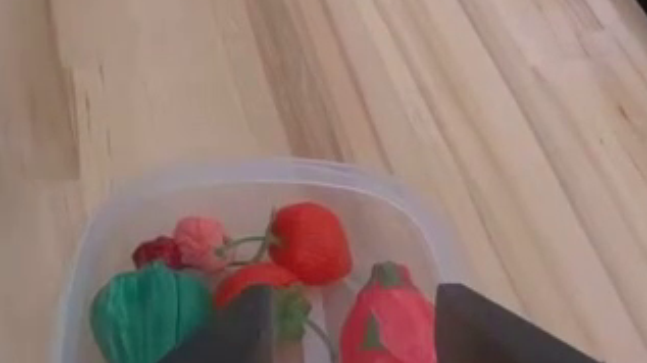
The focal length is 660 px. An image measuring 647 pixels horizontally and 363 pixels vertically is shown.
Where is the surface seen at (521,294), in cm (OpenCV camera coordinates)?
(10.1, 5.8, 34.2)

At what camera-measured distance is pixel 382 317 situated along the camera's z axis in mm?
268

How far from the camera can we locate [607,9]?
465 millimetres

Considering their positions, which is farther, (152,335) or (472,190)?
(472,190)

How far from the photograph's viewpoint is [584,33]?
44.8 centimetres

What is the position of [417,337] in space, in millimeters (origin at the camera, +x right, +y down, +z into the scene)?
(37, 63, 265)

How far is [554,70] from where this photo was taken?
42.6 cm

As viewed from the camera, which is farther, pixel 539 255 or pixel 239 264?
pixel 539 255

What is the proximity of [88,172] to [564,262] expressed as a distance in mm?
255

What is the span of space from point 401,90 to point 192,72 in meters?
0.123

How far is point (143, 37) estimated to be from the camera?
1.279 feet

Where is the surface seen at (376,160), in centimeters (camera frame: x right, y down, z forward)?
(2.9, -1.2, 37.0)

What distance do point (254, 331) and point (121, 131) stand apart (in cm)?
29.1

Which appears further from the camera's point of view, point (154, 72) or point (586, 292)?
point (154, 72)

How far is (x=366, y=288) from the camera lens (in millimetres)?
279

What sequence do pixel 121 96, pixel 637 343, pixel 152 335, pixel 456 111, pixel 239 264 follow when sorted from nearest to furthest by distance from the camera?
pixel 152 335 < pixel 239 264 < pixel 637 343 < pixel 121 96 < pixel 456 111

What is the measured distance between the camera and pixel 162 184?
341mm

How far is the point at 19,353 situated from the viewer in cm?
28.6

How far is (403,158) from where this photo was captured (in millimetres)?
374

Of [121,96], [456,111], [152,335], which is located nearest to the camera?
[152,335]

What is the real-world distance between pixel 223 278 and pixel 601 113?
0.863 ft

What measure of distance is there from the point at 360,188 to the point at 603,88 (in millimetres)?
209
